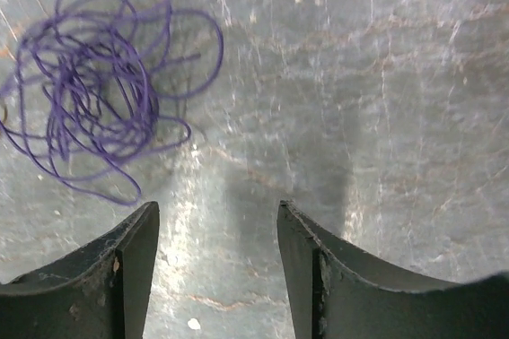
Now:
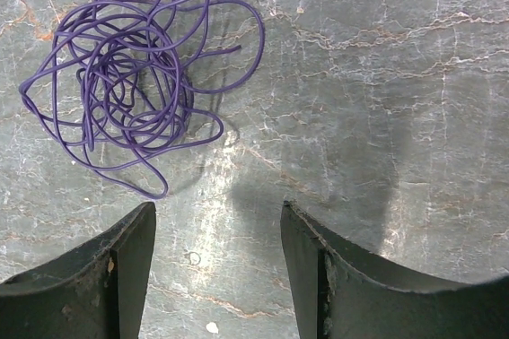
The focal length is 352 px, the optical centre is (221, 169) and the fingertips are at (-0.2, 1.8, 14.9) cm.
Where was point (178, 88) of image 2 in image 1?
[147, 96]
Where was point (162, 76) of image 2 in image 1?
[128, 86]
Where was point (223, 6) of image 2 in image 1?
[181, 18]
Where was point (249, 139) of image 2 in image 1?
[214, 140]
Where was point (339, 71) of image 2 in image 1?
[292, 72]
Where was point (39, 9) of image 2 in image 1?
out of view
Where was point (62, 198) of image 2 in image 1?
[30, 214]
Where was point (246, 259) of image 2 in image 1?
[221, 254]
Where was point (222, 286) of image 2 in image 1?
[200, 283]
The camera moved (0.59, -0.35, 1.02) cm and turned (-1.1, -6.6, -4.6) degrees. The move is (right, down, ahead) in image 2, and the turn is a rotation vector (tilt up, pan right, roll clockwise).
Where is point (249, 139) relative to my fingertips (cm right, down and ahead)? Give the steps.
Match in image 1: (214, 140)
Lens distortion: small
Corrected for the turn = (214, 140) rotated by (1.1, 6.6, 4.6) degrees = (257, 134)
Shift in x = 257 - 249 = 8 px, too small to triangulate
Depth: about 18.9 cm
Right of the camera = (x - centre x) * depth / focal length = (249 - 221) * 18.9 / 352 = 1.5 cm
Down from the camera = (y - centre y) * depth / focal length = (139 - 169) * 18.9 / 352 = -1.6 cm
Offset = (right, down, depth) - fingertips = (1.5, -1.6, 18.9) - (-0.2, 1.8, 14.9) = (1.7, -3.4, 4.0) cm
Between the fingers? no
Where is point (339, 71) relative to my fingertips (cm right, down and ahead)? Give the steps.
Match in image 1: (292, 72)
Lens distortion: small
Corrected for the turn = (292, 72) rotated by (1.1, 6.6, 4.6) degrees = (344, 69)
Shift in x = 344 - 339 = 5 px, too small to triangulate
Depth: about 17.1 cm
Right of the camera = (x - centre x) * depth / focal length = (339 - 221) * 17.1 / 352 = 5.7 cm
Down from the camera = (y - centre y) * depth / focal length = (71 - 169) * 17.1 / 352 = -4.8 cm
Offset = (right, down, depth) - fingertips = (5.7, -4.8, 17.1) - (-0.2, 1.8, 14.9) = (5.9, -6.6, 2.2) cm
Between the fingers? no
